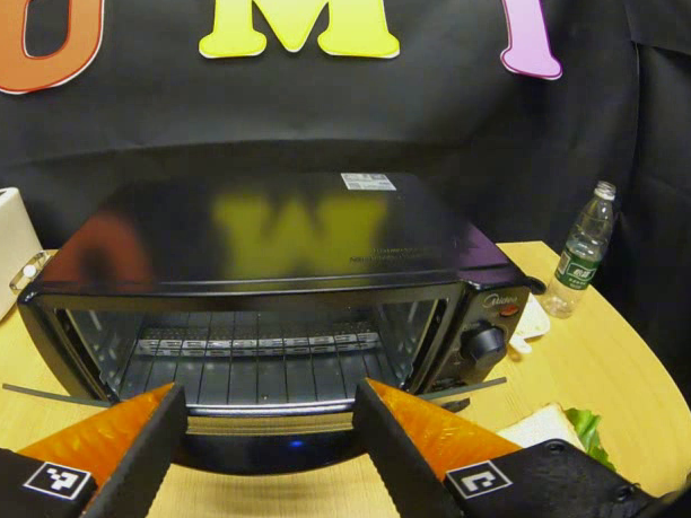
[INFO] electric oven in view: True
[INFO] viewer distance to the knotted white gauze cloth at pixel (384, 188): No knotted white gauze cloth in this image
